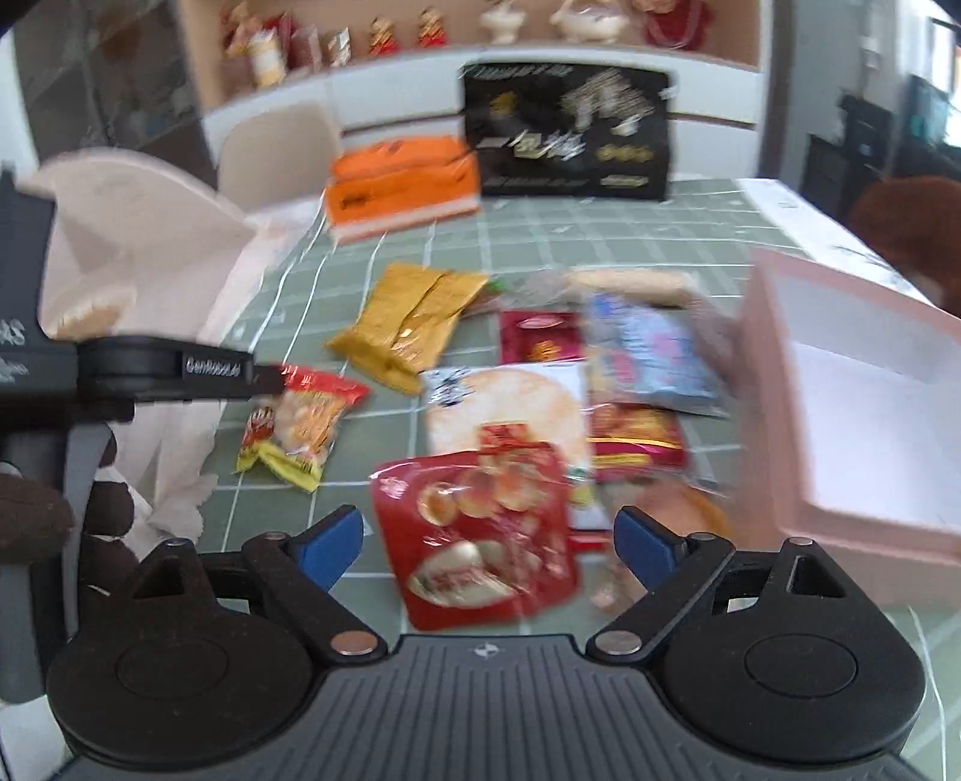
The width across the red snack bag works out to 7.6 cm.
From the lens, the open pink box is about 22.1 cm away.
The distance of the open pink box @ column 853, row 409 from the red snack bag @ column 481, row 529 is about 25.3 cm.
